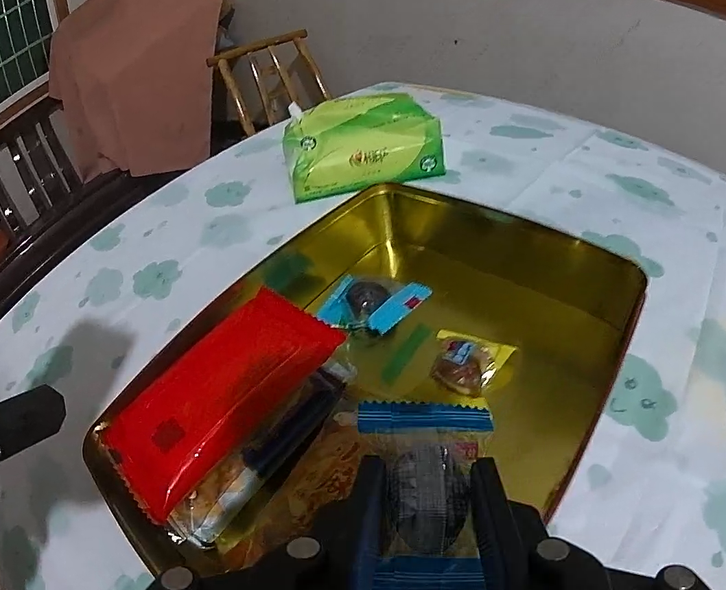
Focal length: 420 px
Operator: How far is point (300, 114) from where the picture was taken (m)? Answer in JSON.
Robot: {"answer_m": 0.355}
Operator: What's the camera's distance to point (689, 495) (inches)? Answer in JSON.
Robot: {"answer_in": 5.2}
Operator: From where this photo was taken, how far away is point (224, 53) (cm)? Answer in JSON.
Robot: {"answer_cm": 134.6}
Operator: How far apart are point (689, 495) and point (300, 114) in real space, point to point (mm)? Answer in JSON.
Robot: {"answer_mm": 394}
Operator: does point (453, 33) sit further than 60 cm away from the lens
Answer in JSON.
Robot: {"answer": true}
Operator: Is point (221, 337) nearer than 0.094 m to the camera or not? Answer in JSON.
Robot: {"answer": false}
